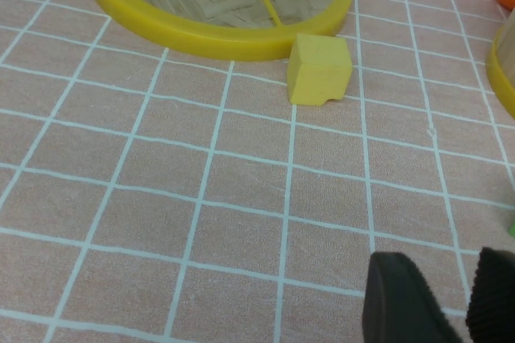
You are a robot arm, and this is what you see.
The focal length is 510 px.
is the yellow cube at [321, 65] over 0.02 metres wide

yes

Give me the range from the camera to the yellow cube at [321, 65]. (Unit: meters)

approx. 0.328 metres

